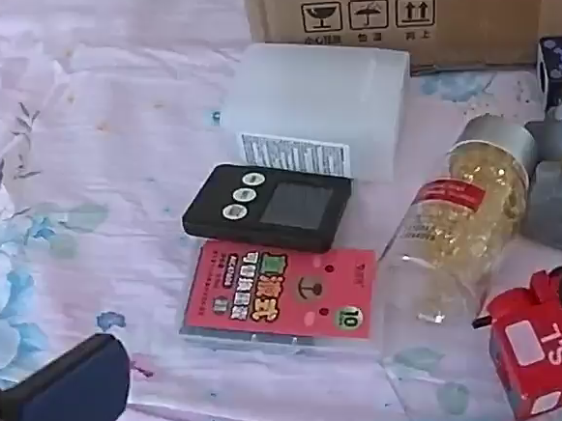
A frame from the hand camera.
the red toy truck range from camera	10 inches
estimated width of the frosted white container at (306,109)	3 inches
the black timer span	3 inches
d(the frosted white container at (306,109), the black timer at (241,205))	2 inches
